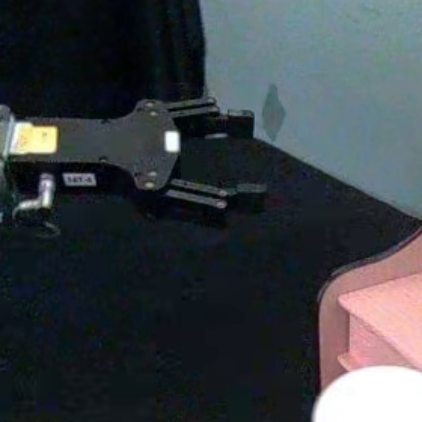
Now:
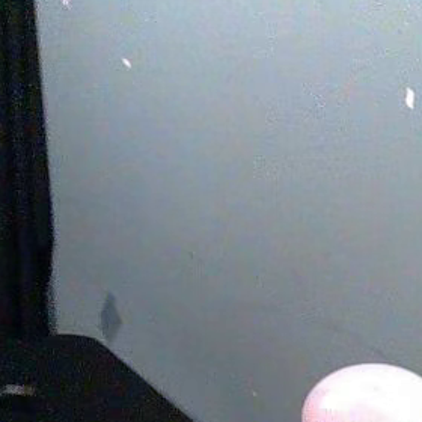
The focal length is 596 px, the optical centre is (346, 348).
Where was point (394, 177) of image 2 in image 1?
out of view
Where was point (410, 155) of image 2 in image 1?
out of view
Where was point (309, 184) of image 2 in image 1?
out of view
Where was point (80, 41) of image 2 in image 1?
out of view
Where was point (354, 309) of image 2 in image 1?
out of view
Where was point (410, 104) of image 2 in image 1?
out of view
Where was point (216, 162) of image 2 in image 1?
out of view
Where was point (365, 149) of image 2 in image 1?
out of view
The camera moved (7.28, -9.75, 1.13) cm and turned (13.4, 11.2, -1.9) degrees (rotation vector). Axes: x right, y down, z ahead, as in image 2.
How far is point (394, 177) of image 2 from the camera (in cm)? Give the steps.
Match in image 1: out of view, so can't triangulate
Depth ~ 41.7 cm
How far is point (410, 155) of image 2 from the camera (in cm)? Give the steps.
Match in image 1: out of view, so can't triangulate
Depth ~ 40.4 cm
